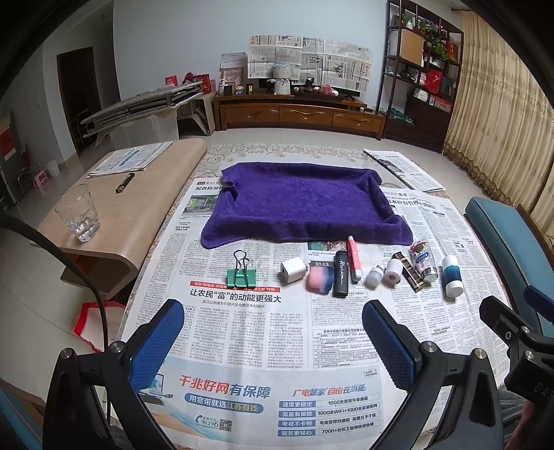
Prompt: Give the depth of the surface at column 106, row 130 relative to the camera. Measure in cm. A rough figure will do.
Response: 108 cm.

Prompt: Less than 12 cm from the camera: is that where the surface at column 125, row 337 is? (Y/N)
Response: N.

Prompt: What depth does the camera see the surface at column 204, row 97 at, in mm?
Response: 1677 mm.

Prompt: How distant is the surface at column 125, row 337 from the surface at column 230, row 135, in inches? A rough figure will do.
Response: 81 in.

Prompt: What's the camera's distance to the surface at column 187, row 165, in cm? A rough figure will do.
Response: 51 cm.

